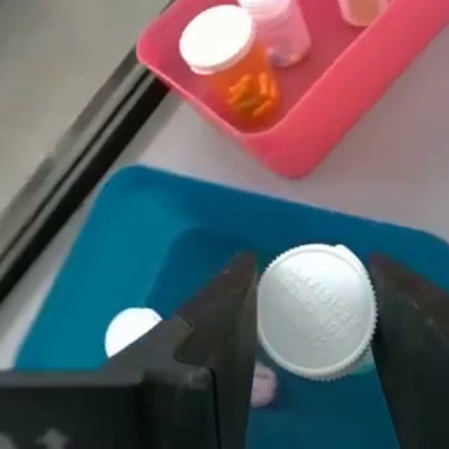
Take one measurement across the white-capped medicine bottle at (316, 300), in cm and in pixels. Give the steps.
Actual size ≈ 2.6 cm
Edge pixels: (316, 244), (316, 379)
Size in pixels = 379 − 244 = 135 px
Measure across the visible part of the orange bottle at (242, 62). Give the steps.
Actual size ≈ 3.9 cm
Edge pixels: (206, 81), (265, 52)
Size in pixels = √((265 − 206)² + (81 − 52)²) = 66 px
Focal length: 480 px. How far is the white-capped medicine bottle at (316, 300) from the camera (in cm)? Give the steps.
Depth = focal length × actual size / size in pixels = 480 × 2.6 / 135 = 9.2 cm
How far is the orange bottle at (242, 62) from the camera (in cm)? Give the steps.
Depth = focal length × actual size / size in pixels = 480 × 3.9 / 66 = 28.4 cm
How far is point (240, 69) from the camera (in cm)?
27.2
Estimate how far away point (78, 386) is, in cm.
3.5
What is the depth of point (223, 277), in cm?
9.1
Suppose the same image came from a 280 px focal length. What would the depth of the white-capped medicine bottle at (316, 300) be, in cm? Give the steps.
Depth = focal length × actual size / size in pixels = 280 × 2.6 / 135 = 5.4 cm
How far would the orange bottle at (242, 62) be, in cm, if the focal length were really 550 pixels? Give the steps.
Depth = focal length × actual size / size in pixels = 550 × 3.9 / 66 = 32.5 cm
